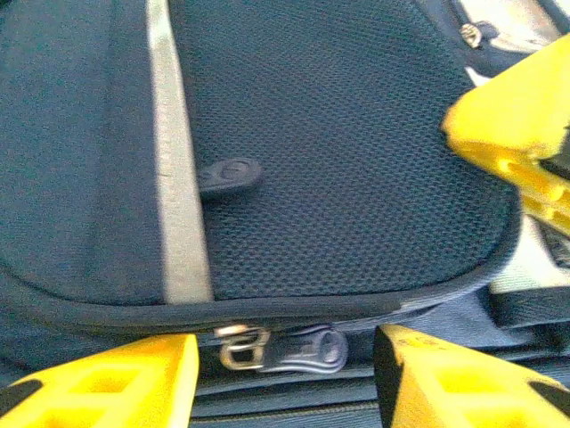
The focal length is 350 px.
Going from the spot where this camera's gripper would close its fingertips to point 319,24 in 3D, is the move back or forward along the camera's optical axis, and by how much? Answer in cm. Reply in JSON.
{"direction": "forward", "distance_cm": 5.1}

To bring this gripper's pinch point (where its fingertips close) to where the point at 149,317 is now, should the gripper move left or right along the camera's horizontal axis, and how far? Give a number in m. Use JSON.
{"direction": "left", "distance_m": 0.031}

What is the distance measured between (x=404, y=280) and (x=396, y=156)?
40 millimetres

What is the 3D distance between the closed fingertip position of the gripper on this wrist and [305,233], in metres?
0.03

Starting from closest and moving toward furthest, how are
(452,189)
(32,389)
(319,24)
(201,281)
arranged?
(32,389)
(201,281)
(452,189)
(319,24)

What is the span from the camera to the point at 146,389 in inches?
2.53

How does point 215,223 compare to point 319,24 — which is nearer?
point 215,223

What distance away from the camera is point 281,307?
8.3 centimetres

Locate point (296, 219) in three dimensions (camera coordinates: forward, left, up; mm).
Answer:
(95, -4, -1)

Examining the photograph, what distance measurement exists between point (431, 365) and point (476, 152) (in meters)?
0.06

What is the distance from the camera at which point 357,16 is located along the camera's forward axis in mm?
142

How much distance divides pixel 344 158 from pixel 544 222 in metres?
0.07

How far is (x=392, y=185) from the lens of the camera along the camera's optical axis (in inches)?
4.07

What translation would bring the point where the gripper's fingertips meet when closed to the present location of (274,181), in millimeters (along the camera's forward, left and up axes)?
(6, 3, 44)

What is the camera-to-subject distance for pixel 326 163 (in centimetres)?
10.5

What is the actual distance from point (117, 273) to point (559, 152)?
0.11 m

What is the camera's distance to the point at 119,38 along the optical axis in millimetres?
110

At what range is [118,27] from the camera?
0.369 ft

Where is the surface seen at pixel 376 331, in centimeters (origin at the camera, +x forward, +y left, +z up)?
(8.9, -2.4, -3.0)

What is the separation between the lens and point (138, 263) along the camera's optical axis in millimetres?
87

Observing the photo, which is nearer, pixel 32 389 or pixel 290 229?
pixel 32 389

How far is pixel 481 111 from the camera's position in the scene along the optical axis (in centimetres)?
10.2

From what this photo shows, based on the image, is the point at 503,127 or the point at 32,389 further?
the point at 503,127

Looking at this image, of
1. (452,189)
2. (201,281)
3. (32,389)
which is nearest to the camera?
(32,389)

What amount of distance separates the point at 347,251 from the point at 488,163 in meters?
0.05

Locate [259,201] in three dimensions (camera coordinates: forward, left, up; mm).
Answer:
(96, 6, 4)

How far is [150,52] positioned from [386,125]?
0.08 m
